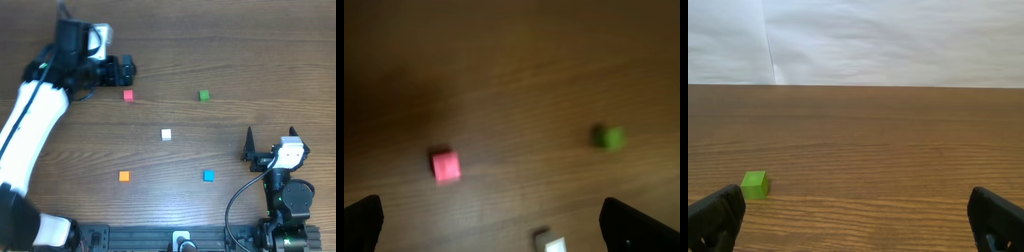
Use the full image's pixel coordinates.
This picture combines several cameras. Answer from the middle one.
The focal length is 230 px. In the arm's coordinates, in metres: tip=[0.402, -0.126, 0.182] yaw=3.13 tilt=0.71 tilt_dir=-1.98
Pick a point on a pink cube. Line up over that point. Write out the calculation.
Pink cube: at (446, 166)
Going straight down, the gripper lands at: (441, 181)
Error right in the image ≈ 0.003 m
Error up in the image ≈ 0.018 m
Image right, in the arm's axes = (cos(yaw), sin(yaw)) = (cos(3.13), sin(3.13)) = (-1.000, 0.012)
Image up, in the arm's axes = (-sin(yaw), cos(yaw)) = (-0.012, -1.000)
Move = error right * image right + error up * image up = 0.003 * (-1.000, 0.012) + 0.018 * (-0.012, -1.000) = (-0.003, -0.018) m
Goal = tip + move = (0.402, -0.126) + (-0.003, -0.018) = (0.399, -0.144) m
Length of the move = sqrt((-0.003)^2 + (-0.018)^2) = 0.018 m
Lined up before moving (within 0.02 m)? 0.018 < 0.02, so yes
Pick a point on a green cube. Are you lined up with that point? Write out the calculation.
Green cube: at (608, 136)
Going straight down, the gripper lands at: (441, 181)
Error right in the image ≈ 0.239 m
Error up in the image ≈ 0.071 m
Image right, in the arm's axes = (cos(yaw), sin(yaw)) = (cos(3.13), sin(3.13)) = (-1.000, 0.012)
Image up, in the arm's axes = (-sin(yaw), cos(yaw)) = (-0.012, -1.000)
Move = error right * image right + error up * image up = 0.239 * (-1.000, 0.012) + 0.071 * (-0.012, -1.000) = (-0.240, -0.068) m
Goal = tip + move = (0.402, -0.126) + (-0.240, -0.068) = (0.162, -0.194) m
Length of the move = sqrt((-0.240)^2 + (-0.068)^2) = 0.249 m
Lined up (within 0.02 m)? 0.249 >= 0.02, so no
